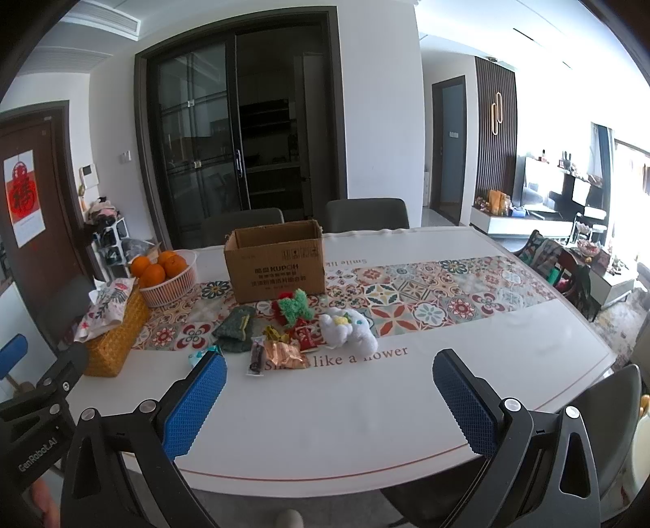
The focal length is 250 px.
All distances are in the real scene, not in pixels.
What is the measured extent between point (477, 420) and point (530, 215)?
11.762ft

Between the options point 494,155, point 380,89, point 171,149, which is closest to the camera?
point 380,89

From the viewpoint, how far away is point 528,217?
2.329 metres

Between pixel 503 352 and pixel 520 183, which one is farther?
pixel 520 183

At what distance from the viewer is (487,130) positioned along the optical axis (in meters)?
2.093

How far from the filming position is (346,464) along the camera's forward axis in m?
0.278

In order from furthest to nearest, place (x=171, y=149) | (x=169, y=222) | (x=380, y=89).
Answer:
(x=169, y=222) > (x=171, y=149) > (x=380, y=89)

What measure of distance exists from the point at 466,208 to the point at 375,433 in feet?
10.497

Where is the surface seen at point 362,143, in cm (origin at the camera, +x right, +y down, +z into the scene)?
(22.7, -93.2, 152.4)

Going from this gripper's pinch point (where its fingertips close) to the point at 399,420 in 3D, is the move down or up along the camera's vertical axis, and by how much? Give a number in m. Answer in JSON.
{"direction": "down", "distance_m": 0.180}

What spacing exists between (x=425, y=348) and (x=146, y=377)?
588 millimetres

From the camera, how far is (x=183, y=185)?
1630 millimetres

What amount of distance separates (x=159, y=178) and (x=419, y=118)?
2.029 metres

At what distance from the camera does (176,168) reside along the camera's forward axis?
1550 millimetres

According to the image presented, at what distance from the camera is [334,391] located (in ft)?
1.284

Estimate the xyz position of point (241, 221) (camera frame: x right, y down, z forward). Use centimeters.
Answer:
(-35.9, -23.8, 96.3)

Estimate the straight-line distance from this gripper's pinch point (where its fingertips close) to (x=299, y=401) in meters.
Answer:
0.300

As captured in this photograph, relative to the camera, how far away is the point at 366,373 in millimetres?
421

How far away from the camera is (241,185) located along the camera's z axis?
168.4 cm

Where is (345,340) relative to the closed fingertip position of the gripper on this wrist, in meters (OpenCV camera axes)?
(0.029, 0.076, 0.323)

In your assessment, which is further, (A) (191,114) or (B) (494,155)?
(B) (494,155)

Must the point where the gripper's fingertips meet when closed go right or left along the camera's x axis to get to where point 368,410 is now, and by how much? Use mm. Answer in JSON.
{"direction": "right", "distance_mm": 62}

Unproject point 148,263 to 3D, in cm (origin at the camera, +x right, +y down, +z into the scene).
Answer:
(-59.4, -5.3, 67.1)

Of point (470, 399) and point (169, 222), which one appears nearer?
point (470, 399)

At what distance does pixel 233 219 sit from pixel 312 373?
0.766 meters

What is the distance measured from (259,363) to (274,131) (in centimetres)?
188.7

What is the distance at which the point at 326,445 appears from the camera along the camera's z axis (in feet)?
1.006
